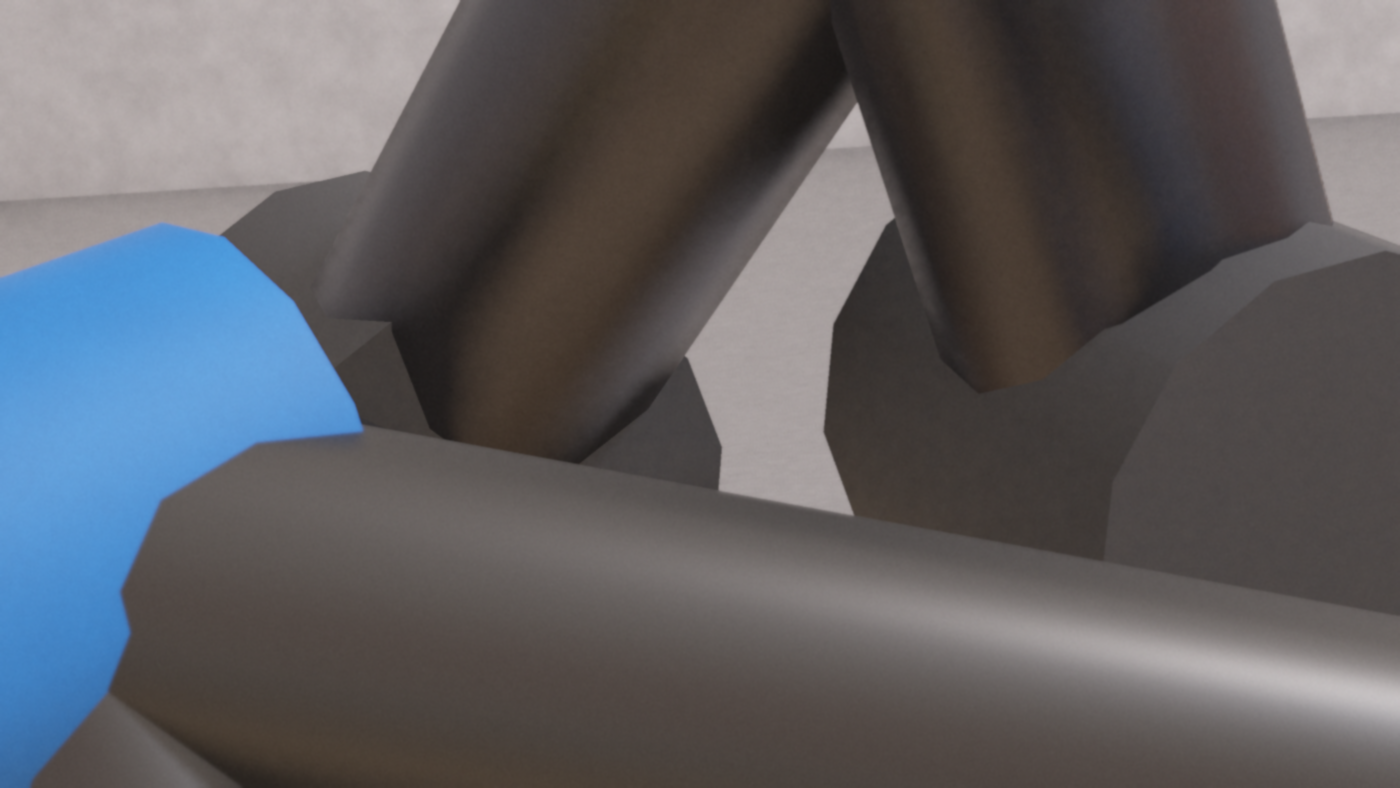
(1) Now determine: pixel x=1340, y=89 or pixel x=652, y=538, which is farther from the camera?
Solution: pixel x=1340, y=89
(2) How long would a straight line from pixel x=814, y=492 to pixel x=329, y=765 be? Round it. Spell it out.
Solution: two hundred seventy-seven centimetres
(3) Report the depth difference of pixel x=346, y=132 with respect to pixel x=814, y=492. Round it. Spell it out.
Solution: one hundred forty centimetres
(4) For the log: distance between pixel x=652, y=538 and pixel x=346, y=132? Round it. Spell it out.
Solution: four hundred twenty-one centimetres
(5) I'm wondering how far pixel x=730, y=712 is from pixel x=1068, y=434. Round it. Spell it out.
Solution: sixteen centimetres
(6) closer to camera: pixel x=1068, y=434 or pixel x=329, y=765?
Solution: pixel x=329, y=765
